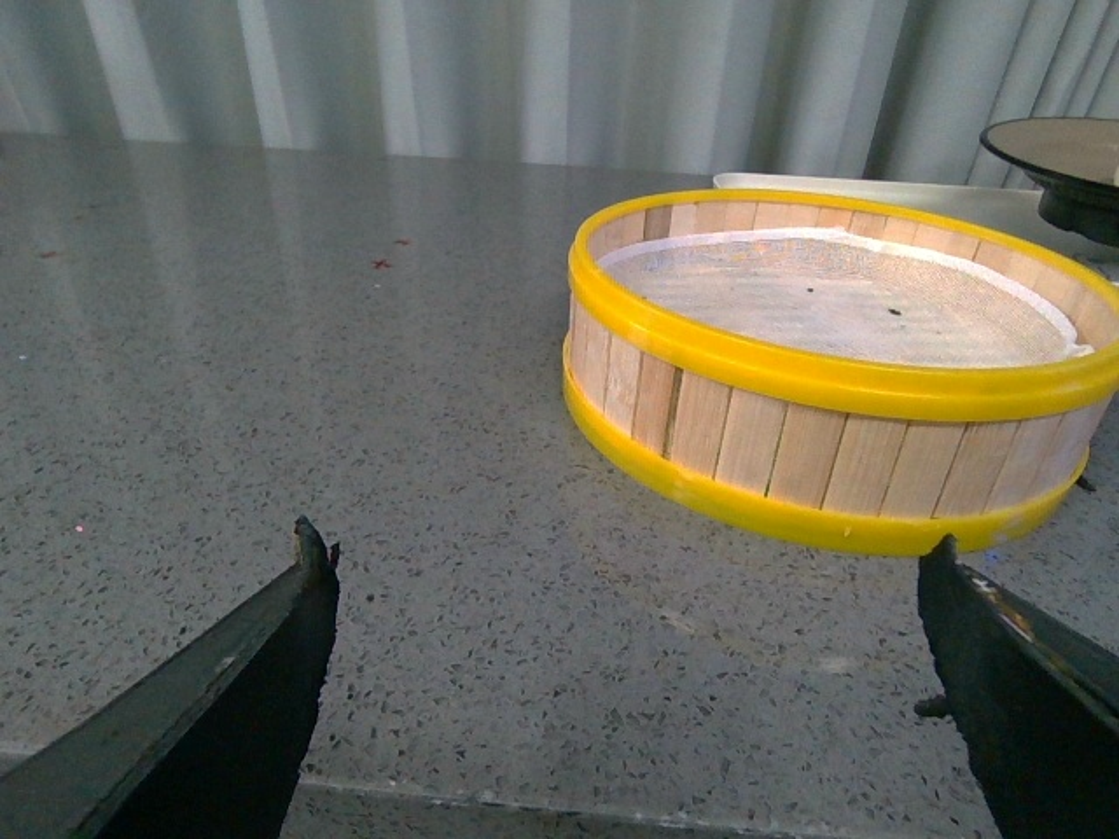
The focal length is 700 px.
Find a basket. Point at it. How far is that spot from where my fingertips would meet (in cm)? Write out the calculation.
Where the fingertips would meet: pixel (620, 577), depth: about 10.2 cm
Basket: pixel (813, 446), depth: about 21.1 cm
Forward = object depth - fingertip depth = 21.1 - 10.2 = 10.9 cm
Right of the fingertips: about 6.8 cm
Down from the fingertips: about -1.6 cm
Total distance = sqrt(forward^2 + right^2 + down^2) = sqrt(10.9^2 + 6.8^2 + (-1.6)^2) = 12.9 cm
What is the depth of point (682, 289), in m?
0.354
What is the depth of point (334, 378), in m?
0.315
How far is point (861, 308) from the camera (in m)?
0.344
